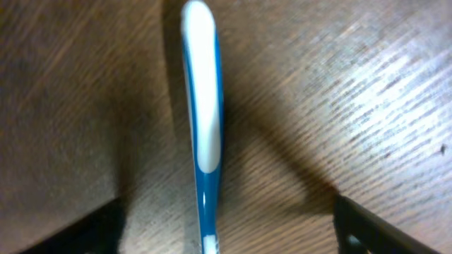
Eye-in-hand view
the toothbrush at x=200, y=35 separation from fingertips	7 centimeters
